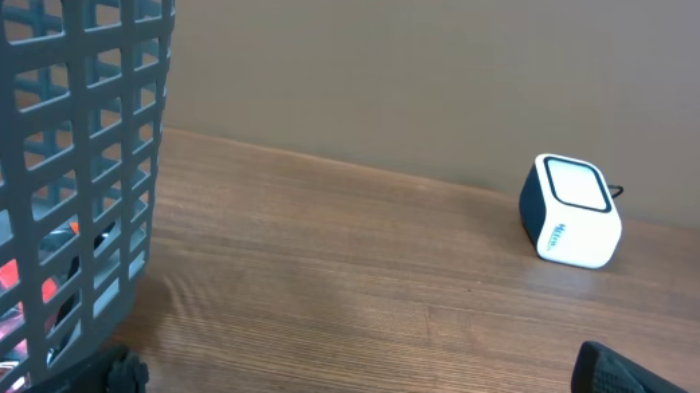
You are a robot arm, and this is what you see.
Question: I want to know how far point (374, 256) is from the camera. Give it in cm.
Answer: It's roughly 43.9 cm from the lens.

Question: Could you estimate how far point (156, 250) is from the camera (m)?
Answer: 0.387 m from the camera.

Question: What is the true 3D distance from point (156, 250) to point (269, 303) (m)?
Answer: About 0.118 m, straight-line.

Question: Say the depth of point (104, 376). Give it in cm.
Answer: It's roughly 8.3 cm from the lens.

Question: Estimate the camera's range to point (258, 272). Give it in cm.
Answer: It's roughly 38.6 cm from the lens.

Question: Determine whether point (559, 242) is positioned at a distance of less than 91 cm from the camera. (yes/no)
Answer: Yes.

